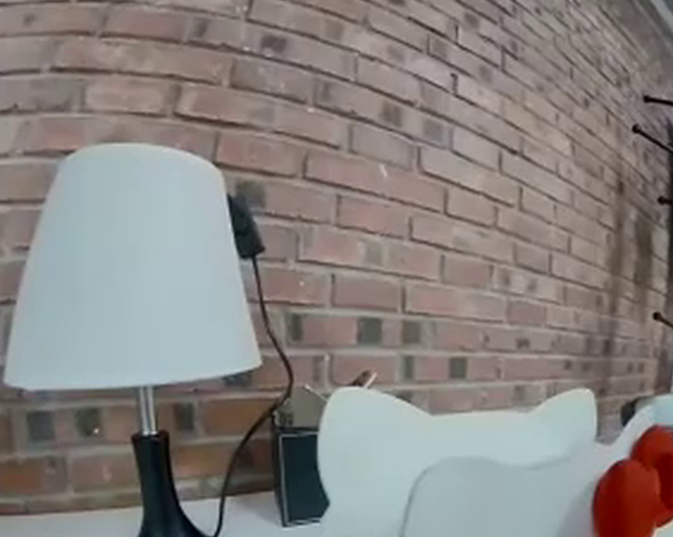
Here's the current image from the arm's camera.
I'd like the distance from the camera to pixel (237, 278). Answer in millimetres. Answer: I'd say 323 millimetres.
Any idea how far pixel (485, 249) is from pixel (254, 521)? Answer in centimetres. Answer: Close to 59 centimetres.
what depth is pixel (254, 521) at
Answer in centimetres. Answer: Close to 37 centimetres.
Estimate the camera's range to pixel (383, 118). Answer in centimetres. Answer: It's roughly 60 centimetres from the lens.
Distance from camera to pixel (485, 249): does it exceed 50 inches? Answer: No.
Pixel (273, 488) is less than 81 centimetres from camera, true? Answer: Yes.
